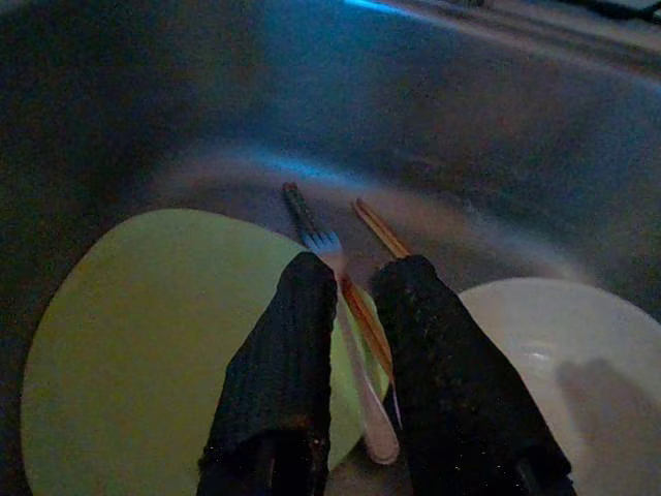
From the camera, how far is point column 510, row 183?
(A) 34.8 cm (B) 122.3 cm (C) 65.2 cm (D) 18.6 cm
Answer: A
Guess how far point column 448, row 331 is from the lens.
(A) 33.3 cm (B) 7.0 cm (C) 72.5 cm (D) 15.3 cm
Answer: B
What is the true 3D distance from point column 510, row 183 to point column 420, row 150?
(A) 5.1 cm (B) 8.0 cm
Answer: B
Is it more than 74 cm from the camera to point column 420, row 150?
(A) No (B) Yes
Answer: A
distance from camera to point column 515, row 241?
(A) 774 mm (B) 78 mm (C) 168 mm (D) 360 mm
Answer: D
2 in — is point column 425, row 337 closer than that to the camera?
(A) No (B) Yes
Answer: A
